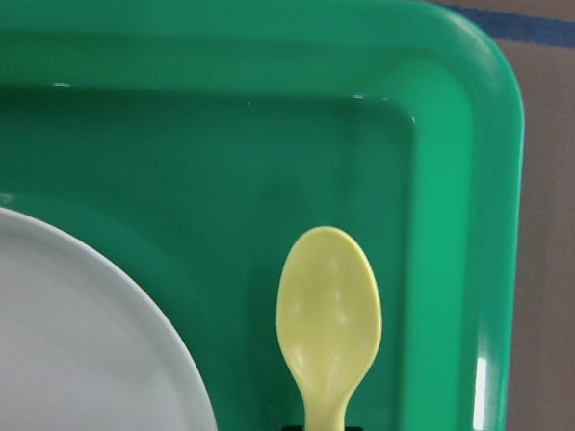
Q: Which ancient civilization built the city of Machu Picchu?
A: The Inca built Machu Picchu.
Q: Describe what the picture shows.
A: A pale yellow spoon points up the middle of a green tray, with part of a round white plate at the left and a brownish surface with a blue stripe at the right.
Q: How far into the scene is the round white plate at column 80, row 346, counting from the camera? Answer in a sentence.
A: The estimated depth of the round white plate at column 80, row 346 from the camera is 16.0 cm.
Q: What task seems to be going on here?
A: A gripper seems to be picking up or placing a piece of tableware.
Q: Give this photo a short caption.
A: Yellow spoon over a green tray
